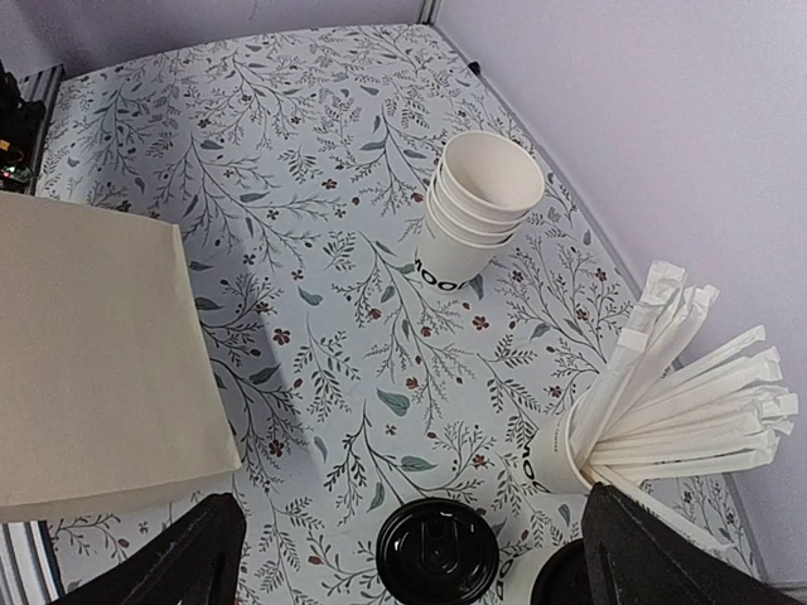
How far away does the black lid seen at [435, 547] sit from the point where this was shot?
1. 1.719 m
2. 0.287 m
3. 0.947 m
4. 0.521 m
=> 2
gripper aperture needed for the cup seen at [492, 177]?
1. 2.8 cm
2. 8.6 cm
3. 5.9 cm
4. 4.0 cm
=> 2
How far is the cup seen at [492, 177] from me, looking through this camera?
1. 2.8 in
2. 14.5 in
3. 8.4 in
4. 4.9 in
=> 2
